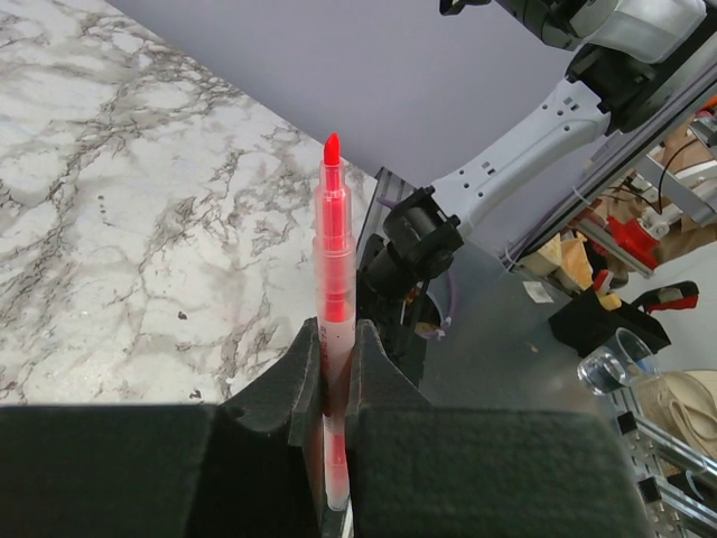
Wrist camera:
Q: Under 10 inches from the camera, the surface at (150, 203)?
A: No.
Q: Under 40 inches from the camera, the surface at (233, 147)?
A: Yes.
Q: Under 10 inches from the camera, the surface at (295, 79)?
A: No.
